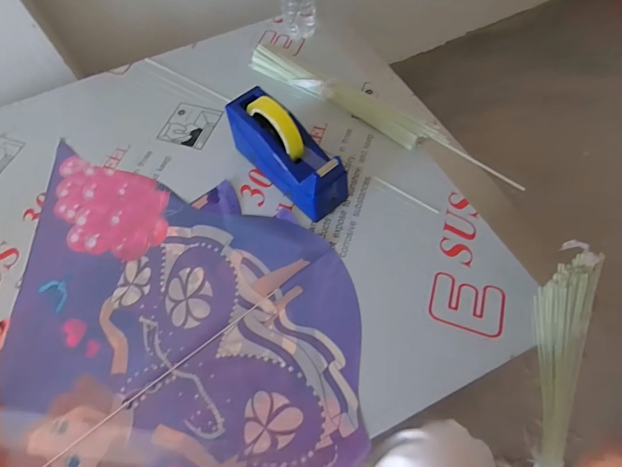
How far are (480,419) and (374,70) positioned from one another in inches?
31.30

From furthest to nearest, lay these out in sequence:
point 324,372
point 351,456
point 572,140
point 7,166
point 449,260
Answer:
point 572,140 > point 7,166 > point 449,260 > point 324,372 > point 351,456

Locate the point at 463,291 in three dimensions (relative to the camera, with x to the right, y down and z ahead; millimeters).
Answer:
(205, 78, 498)

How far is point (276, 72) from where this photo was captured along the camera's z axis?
0.702 m

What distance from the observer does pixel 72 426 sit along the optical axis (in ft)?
1.430

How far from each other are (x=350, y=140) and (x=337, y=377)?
38.7cm

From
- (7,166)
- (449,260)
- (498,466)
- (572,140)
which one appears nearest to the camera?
(449,260)

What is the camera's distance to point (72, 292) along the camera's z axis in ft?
1.709

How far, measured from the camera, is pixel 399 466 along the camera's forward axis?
0.397 meters

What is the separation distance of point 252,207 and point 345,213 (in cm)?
14.3

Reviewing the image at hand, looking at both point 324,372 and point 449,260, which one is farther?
point 449,260

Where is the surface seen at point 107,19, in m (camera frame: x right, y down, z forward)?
(-0.544, -0.571, 0.988)

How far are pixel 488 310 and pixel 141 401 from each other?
0.451 metres

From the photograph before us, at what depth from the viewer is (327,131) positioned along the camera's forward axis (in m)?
0.650

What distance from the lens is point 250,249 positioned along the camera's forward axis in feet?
1.760

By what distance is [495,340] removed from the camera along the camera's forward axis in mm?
470

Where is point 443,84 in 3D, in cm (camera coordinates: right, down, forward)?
(45.9, -51.7, 128.6)

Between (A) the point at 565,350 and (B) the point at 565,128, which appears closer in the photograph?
(A) the point at 565,350

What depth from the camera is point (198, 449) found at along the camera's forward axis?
0.420 m

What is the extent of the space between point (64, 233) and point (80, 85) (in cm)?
31.2

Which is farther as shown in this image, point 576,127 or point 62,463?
point 576,127

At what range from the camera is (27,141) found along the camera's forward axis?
662 mm

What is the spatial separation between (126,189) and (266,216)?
242mm
